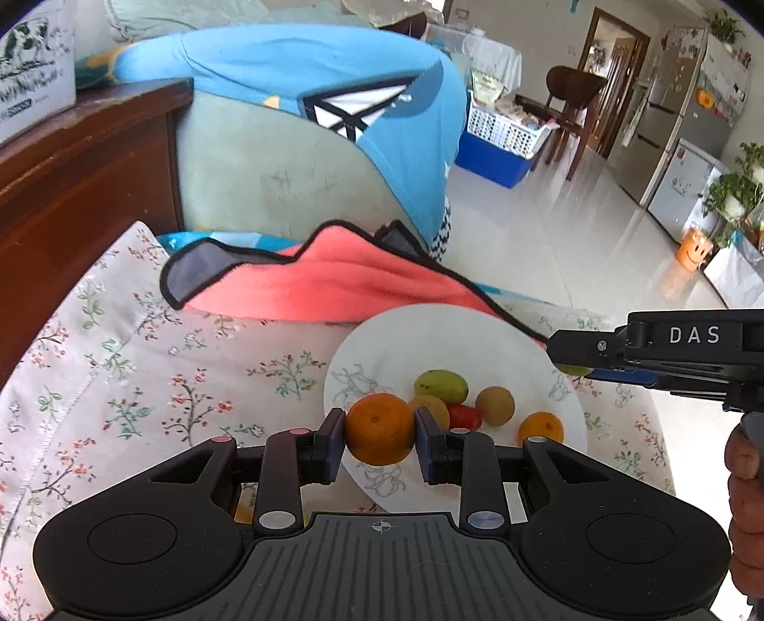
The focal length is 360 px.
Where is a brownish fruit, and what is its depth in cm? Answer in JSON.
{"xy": [495, 405], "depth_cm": 23.9}
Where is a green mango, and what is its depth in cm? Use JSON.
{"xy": [440, 385], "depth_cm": 24.0}
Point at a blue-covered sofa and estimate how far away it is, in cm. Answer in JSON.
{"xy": [310, 119], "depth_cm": 29.6}
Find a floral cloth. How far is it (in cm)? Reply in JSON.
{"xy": [143, 358], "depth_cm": 23.9}
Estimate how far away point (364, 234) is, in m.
0.310
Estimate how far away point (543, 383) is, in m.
0.280
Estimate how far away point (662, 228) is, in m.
2.035
